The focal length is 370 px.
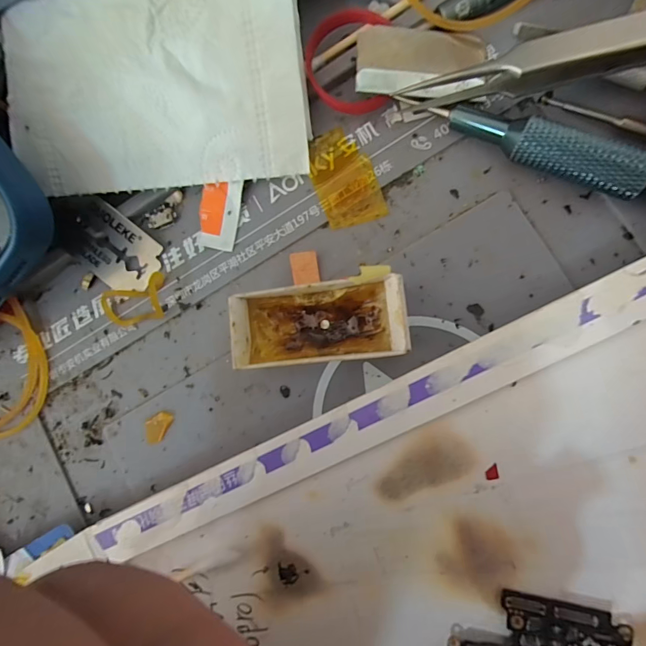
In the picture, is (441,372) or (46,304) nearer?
(441,372)

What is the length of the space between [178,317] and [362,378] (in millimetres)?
65

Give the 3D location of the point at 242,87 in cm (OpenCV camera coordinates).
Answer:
(-2.4, -6.9, 10.7)

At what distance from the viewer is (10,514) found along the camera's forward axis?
0.422 ft

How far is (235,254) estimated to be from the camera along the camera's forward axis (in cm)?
12.0

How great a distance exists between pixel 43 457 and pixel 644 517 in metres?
0.182

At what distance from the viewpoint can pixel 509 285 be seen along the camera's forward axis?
107 millimetres

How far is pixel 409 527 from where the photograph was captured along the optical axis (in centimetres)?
9.9

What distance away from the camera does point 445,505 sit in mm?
97

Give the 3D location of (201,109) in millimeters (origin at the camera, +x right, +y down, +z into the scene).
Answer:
(-36, -64, 109)

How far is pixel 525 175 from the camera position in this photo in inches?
4.26

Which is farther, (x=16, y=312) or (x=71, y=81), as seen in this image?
(x=16, y=312)

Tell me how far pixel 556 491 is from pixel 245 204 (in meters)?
0.122

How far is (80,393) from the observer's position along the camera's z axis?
5.05 inches

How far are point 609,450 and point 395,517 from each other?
57 millimetres

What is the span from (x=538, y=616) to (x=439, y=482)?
39mm

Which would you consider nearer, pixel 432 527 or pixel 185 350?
pixel 432 527

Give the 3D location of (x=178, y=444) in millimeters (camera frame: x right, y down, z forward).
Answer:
(-47, 40, 120)

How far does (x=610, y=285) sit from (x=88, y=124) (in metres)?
0.153

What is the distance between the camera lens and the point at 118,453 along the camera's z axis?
124mm

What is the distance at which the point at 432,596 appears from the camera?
0.322ft
